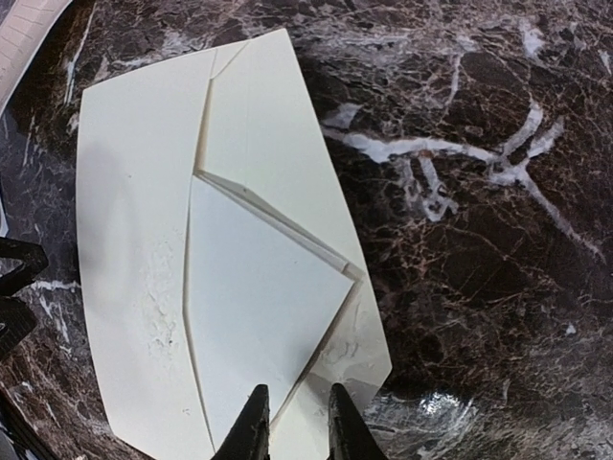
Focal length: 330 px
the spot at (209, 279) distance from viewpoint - 5 in
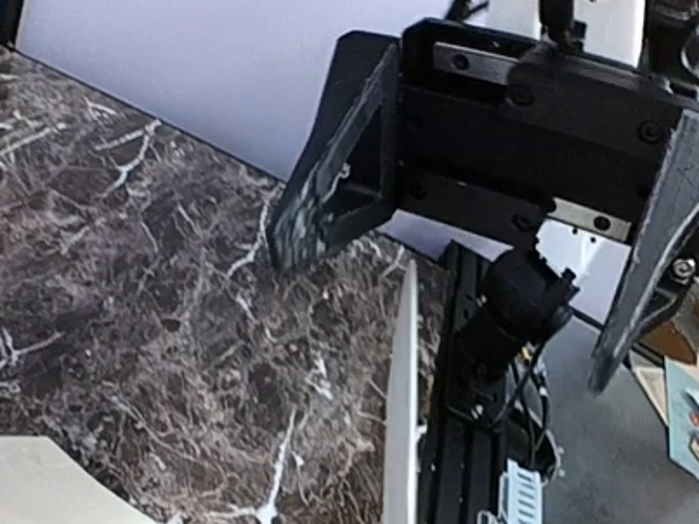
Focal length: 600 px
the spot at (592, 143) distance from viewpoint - 7 in
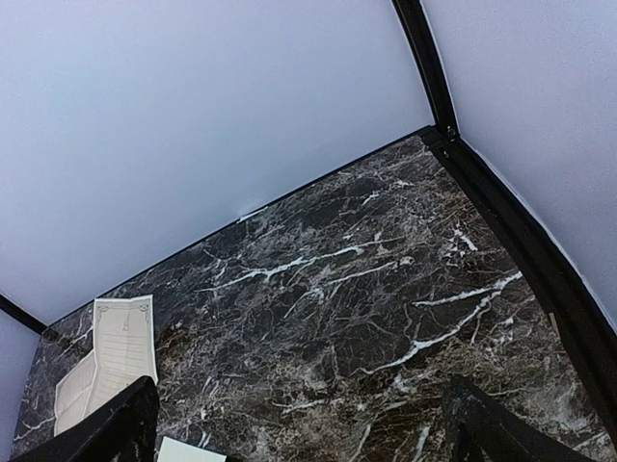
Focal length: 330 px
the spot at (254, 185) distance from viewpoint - 22 in
